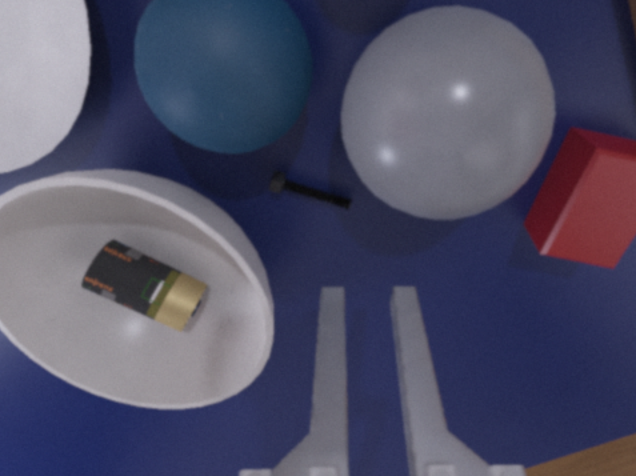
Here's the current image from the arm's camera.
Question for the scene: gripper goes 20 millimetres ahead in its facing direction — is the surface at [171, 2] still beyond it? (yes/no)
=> yes
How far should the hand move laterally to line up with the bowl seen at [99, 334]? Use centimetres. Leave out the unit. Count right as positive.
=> -13.3
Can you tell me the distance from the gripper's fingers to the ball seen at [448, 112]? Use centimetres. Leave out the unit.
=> 5.9
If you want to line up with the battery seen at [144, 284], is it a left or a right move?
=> left
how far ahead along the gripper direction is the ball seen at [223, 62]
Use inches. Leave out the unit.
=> 1.5
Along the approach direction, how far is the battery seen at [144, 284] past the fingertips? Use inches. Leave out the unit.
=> 1.6
